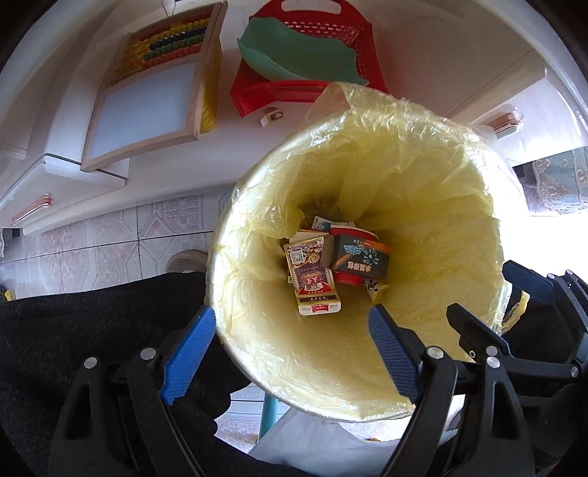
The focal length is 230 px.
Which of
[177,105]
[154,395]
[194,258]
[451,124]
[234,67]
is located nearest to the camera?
[154,395]

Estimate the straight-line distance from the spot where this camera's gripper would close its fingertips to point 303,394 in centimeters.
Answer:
8.2

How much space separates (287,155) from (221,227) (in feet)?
0.185

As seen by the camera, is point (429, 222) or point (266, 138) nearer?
point (429, 222)

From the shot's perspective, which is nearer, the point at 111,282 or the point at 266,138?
the point at 266,138

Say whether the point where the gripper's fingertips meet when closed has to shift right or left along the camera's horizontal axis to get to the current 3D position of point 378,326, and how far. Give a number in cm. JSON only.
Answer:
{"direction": "right", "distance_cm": 4.1}

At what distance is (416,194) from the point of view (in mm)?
188

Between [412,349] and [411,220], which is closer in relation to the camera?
[412,349]

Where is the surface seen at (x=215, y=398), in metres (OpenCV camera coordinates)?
(-0.071, 0.142, 0.168)

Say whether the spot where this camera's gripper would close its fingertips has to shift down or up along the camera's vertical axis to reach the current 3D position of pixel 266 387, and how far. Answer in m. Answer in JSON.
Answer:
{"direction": "down", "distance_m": 0.063}

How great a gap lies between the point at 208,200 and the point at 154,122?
0.755 ft

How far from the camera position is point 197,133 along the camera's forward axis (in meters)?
0.208

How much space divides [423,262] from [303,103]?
29.8 cm

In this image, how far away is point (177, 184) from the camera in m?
0.326

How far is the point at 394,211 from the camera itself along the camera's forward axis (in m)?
0.257

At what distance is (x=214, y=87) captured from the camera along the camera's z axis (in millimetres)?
275

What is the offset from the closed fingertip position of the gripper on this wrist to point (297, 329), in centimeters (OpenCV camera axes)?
(0.7, 5.4, 10.2)

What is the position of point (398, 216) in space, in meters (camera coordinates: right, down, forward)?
(0.134, -0.038, 0.259)

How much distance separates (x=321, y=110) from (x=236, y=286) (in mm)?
131

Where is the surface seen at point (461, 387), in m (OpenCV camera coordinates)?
(0.063, 0.052, 0.053)

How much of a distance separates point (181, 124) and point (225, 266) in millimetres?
177

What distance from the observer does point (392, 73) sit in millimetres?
265

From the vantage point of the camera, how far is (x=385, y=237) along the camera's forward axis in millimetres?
323

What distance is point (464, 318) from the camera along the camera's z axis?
3.84 inches

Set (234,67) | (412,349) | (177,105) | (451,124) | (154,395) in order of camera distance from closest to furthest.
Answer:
(154,395)
(412,349)
(451,124)
(177,105)
(234,67)

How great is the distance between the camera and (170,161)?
0.318 m

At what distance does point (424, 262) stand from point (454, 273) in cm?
5.6
